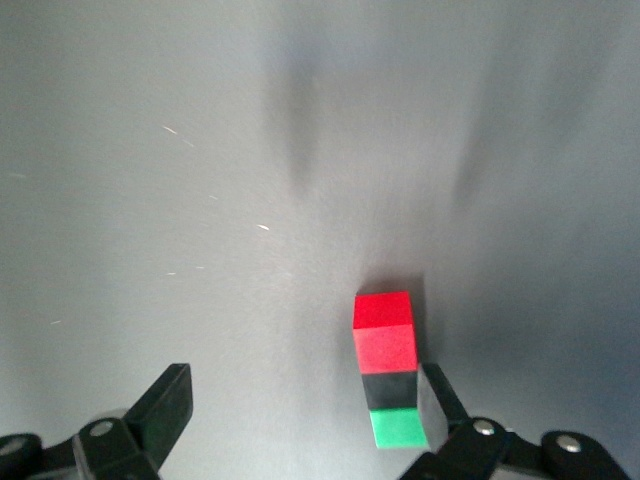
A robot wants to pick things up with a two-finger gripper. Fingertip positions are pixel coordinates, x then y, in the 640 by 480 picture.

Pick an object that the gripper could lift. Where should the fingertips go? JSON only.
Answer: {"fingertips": [[347, 362], [425, 354]]}

